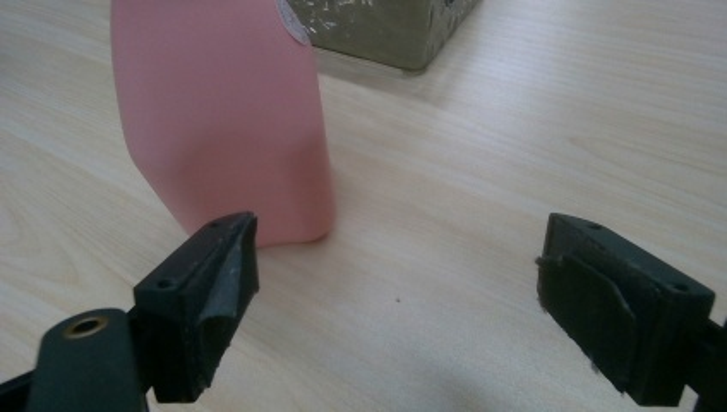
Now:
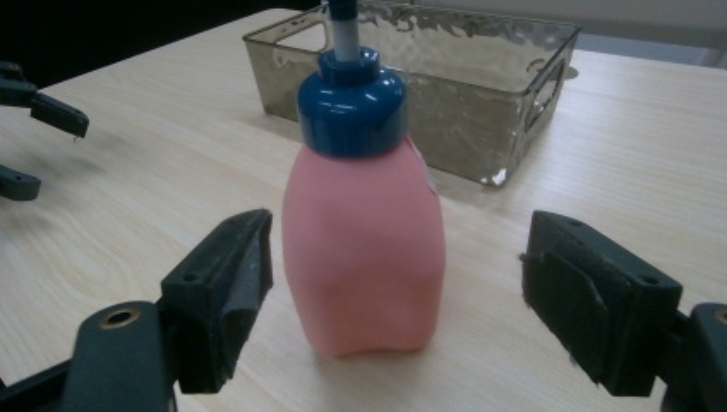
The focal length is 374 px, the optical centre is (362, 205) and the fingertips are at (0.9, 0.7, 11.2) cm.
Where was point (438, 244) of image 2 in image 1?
[310, 106]
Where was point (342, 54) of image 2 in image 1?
out of view
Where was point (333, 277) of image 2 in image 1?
[183, 149]
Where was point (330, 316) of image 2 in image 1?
[198, 203]
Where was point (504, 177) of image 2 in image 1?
[425, 58]
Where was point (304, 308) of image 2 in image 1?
[166, 195]
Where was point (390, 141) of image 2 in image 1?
out of view
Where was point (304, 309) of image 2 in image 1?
[167, 197]
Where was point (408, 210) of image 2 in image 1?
[260, 59]
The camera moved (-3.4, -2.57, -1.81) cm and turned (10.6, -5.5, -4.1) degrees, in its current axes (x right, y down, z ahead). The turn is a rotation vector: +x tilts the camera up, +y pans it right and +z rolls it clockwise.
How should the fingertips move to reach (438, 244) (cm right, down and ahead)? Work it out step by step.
In image 1: (310, 106)
Lens distortion: small
Without the rotation = (310, 106) rotated by (-10.6, 5.5, 4.1) degrees = (352, 176)
Parallax in x = 352 − 438 = -86 px
Pixels from centre = 352 − 362 = -10 px
Depth = (focal length × move right − pixels from centre × move ahead) / parallax = (374 × (-3.4) − (-10) × (-1.81)) / (-86) = (-1271.6 − 18.1) / (-86) = -1289.7 / (-86) = 15.0 cm
Right of the camera = (x − centre x) × depth / focal length = (438 − 362) × 15.0 / 374 = 3.0 cm
Down from the camera = (y − centre y) × depth / focal length = (244 − 205) × 15.0 / 374 = 1.6 cm
Offset = (right, down, depth) − fingertips = (3.0, 1.6, 15.0) − (0.9, 0.7, 11.2) = (2.1, 0.9, 3.8) cm
Between the fingers? no
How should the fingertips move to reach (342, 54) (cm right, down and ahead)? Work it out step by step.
In image 1: out of view, so can't triangulate
Depth by eye ≈ 11.5 cm
Right of the camera = (x − centre x) × depth / focal length = (342 − 362) × 11.5 / 374 = -0.6 cm
Down from the camera = (y − centre y) × depth / focal length = (54 − 205) × 11.5 / 374 = -4.6 cm
Offset = (right, down, depth) − fingertips = (-0.6, -4.6, 11.5) − (0.9, 0.7, 11.2) = (-1.5, -5.3, 0.3) cm
Between the fingers? no
